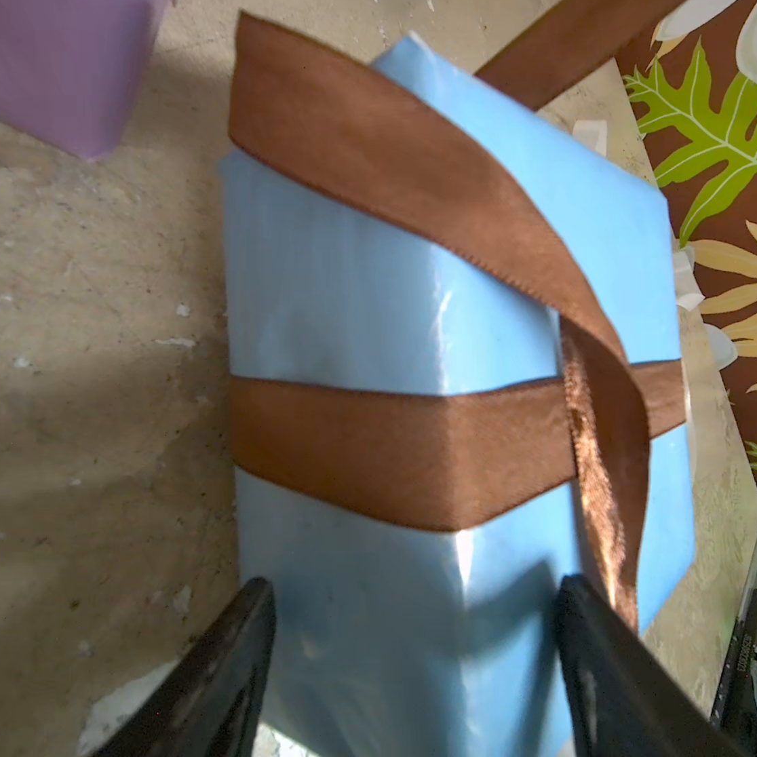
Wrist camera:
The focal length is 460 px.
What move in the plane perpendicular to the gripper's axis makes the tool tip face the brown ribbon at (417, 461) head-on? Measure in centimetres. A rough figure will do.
0 cm left, then 4 cm up
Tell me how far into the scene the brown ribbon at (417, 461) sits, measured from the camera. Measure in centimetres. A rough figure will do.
Approximately 8 cm
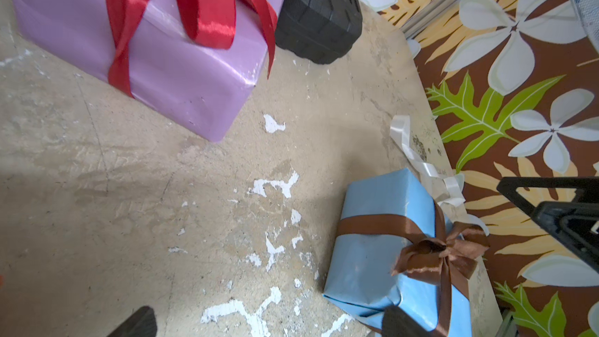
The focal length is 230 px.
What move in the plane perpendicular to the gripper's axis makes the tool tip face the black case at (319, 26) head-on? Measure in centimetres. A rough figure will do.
6 cm right, then 12 cm up
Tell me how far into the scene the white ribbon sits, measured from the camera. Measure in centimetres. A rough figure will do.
Approximately 41 cm
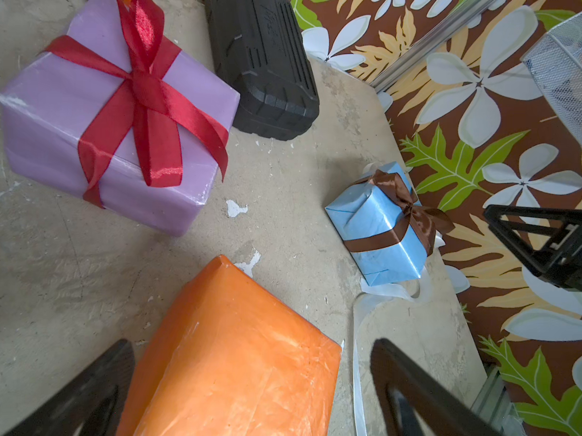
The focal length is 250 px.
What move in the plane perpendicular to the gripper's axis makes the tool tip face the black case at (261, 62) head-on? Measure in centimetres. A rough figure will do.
1 cm right, then 11 cm up
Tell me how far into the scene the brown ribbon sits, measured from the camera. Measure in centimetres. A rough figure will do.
Approximately 36 cm
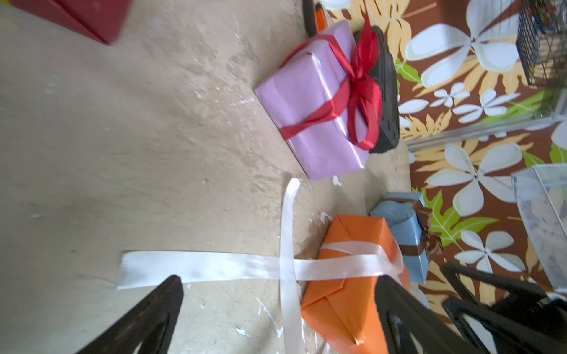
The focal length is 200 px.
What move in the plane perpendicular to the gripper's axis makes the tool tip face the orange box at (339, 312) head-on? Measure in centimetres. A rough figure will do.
6 cm right, then 12 cm down
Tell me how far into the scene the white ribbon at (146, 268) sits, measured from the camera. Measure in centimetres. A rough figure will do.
Approximately 13 cm
